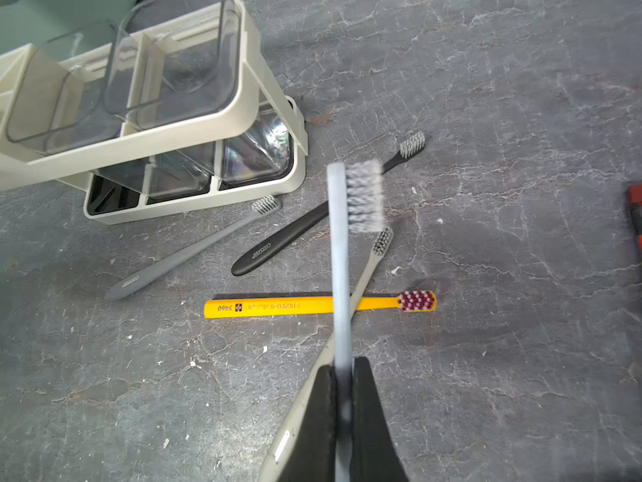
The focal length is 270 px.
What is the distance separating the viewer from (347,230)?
9.3 centimetres

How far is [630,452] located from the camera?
0.452 ft

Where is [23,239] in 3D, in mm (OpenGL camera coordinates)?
(-340, 2, -330)

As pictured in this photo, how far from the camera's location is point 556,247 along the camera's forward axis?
169 millimetres

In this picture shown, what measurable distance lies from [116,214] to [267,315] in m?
0.18

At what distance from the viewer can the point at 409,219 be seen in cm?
20.2

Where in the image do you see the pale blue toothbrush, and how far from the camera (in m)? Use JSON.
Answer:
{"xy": [340, 259], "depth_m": 0.095}

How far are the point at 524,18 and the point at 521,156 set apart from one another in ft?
0.40

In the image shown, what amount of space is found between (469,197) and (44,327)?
40.9 centimetres

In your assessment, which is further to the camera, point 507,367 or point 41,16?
point 41,16

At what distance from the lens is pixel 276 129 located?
0.22 meters

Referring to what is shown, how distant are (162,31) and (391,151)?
0.18m

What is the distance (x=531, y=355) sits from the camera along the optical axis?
0.16m

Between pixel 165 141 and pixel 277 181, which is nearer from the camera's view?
pixel 165 141

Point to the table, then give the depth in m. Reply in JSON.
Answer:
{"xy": [542, 125], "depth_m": 0.189}

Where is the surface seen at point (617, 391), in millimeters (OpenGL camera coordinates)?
(168, -79, -145)

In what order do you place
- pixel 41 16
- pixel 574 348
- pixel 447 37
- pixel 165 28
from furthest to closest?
1. pixel 41 16
2. pixel 447 37
3. pixel 165 28
4. pixel 574 348

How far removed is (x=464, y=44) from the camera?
0.734 feet

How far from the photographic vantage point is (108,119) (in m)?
0.17
